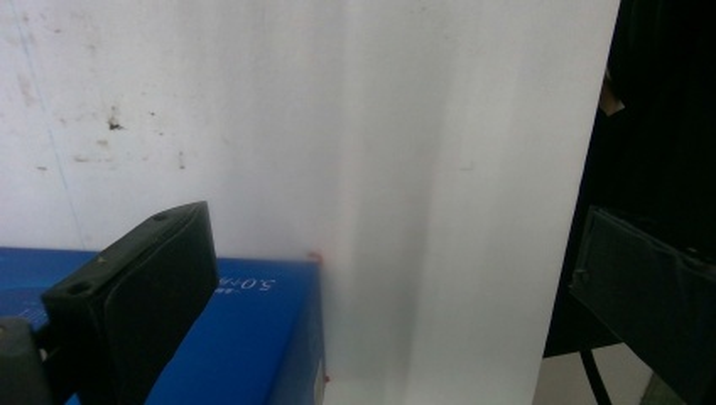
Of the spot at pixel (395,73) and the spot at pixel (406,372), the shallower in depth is the spot at pixel (395,73).
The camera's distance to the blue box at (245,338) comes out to 16 cm.
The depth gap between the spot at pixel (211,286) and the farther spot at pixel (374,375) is 16 cm.
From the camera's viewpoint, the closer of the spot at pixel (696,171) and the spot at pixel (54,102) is the spot at pixel (54,102).
